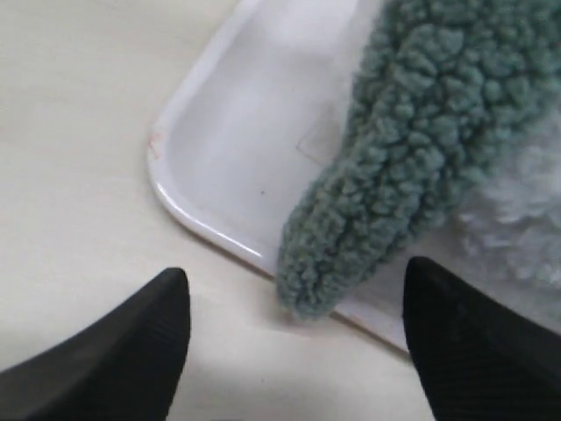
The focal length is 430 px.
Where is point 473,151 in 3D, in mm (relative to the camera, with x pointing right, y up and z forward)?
(36, 8, 81)

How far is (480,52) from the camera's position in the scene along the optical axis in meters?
0.073

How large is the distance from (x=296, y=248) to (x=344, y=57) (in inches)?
4.39

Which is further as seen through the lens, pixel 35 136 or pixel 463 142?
pixel 35 136

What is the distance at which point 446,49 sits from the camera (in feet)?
0.246

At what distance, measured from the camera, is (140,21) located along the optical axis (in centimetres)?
18.0

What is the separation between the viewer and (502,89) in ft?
0.245

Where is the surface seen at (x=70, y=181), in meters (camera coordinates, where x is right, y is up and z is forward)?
(-0.073, 0.004, 0.153)

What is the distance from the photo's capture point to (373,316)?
0.157m

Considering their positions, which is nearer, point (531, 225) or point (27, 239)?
point (531, 225)

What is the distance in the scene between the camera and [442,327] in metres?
0.094

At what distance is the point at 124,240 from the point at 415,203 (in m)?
0.103

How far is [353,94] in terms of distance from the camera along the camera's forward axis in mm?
92

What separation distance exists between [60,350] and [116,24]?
14.2cm

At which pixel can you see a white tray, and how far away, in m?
(223, 132), 0.172 m

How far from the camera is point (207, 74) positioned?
0.581 ft

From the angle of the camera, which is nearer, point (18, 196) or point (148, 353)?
point (148, 353)
